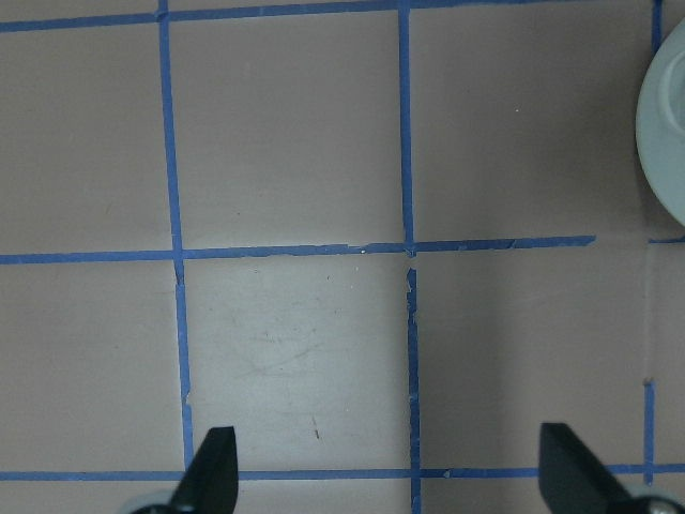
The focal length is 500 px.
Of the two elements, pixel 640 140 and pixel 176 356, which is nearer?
pixel 640 140

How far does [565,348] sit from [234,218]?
361mm

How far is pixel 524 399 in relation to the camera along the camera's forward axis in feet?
1.675

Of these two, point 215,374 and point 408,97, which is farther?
point 215,374

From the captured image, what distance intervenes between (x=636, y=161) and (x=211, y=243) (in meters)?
0.431

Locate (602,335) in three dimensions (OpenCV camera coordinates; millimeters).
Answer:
(259, 77, 502)

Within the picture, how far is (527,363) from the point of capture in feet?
1.664

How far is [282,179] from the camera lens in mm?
502

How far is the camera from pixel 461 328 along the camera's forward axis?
50.7 cm

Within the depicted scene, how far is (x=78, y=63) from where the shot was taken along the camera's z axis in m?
0.501

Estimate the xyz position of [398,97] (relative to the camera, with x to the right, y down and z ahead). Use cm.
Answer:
(5.3, -15.9, 49.1)

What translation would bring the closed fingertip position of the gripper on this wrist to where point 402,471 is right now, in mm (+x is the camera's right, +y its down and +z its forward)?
(48, 166, 362)

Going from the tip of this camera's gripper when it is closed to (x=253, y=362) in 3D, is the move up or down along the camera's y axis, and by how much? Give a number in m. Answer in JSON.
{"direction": "down", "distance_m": 0.051}

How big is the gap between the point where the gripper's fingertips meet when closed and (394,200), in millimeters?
360

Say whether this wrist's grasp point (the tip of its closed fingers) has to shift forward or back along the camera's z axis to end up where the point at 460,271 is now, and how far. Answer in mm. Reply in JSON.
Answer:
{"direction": "forward", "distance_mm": 342}

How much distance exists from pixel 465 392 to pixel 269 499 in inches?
9.37

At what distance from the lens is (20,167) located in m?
0.512

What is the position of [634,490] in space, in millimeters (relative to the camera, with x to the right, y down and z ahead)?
(300, 241, 513)

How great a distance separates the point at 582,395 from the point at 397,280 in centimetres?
22.4

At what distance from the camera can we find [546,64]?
0.481 m

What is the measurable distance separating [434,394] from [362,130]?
280mm

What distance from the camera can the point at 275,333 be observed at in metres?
0.515

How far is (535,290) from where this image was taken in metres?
0.501

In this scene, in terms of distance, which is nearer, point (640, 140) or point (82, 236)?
point (640, 140)

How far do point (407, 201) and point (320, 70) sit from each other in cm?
15.6
